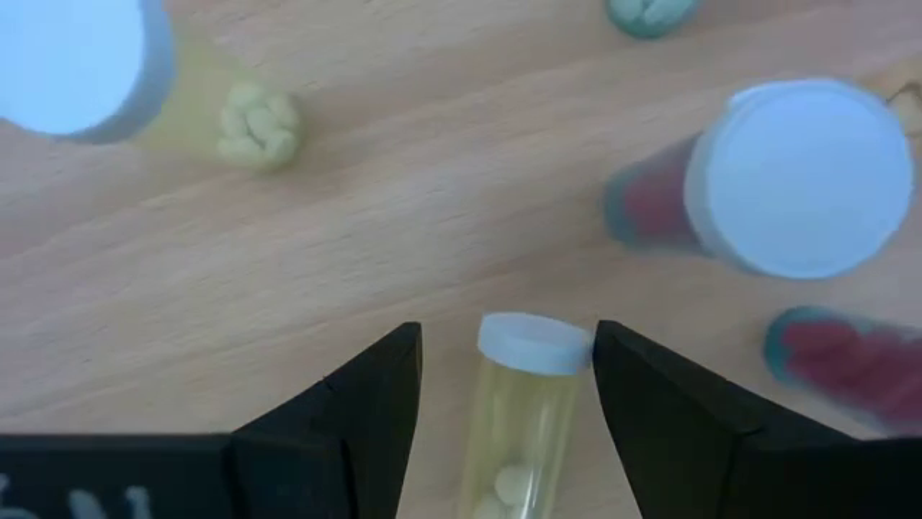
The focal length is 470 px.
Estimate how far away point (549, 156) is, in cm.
12.0
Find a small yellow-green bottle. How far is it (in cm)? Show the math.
Pixel: (522, 404)
Edges: (471, 413), (571, 425)
Size in the image = sqrt((571 - 471)^2 + (425 - 413)^2) = 101 px
True size ≈ 2.7 cm
Depth = focal length * true size / size in the image = 470 * 2.7 / 101 = 12.6 cm
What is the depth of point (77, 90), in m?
0.06
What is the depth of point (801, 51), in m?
0.11
